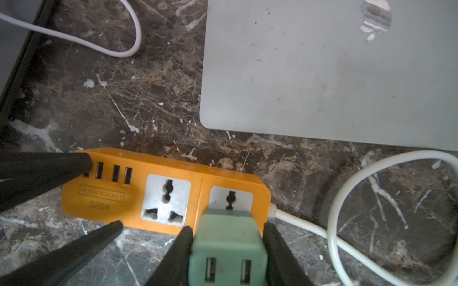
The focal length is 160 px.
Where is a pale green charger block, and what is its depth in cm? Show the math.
Position in the image: (227, 244)
Edges: (191, 247), (265, 247)
Apparent size = 265 - 191 = 74 px
Real size ≈ 3.7 cm
Distance = focal length × real size / apparent size = 160 × 3.7 / 74 = 8.0 cm
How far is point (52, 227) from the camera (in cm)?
15.1
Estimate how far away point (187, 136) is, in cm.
15.4
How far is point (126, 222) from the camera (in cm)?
12.3
